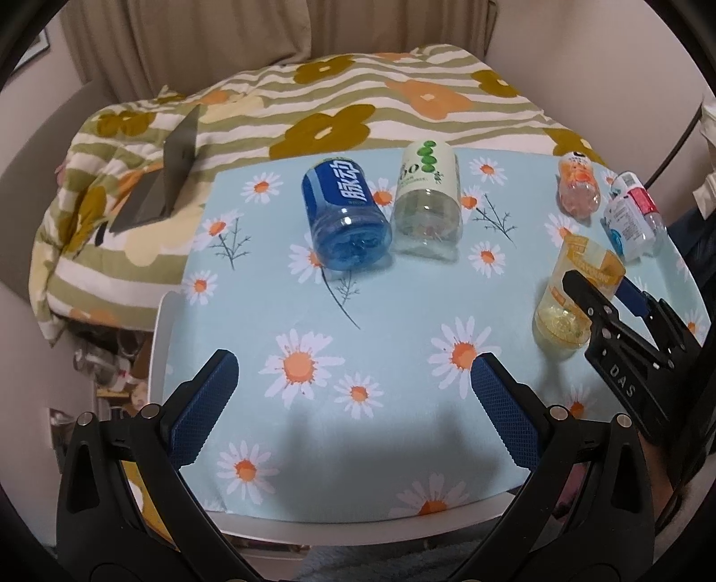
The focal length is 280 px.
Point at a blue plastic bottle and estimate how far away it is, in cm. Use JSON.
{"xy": [345, 217], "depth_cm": 20.4}
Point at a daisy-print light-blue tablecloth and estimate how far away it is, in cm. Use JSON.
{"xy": [403, 313], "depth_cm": 22.9}
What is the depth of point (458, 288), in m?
0.238
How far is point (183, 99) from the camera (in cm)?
99.1
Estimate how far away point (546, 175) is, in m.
0.317
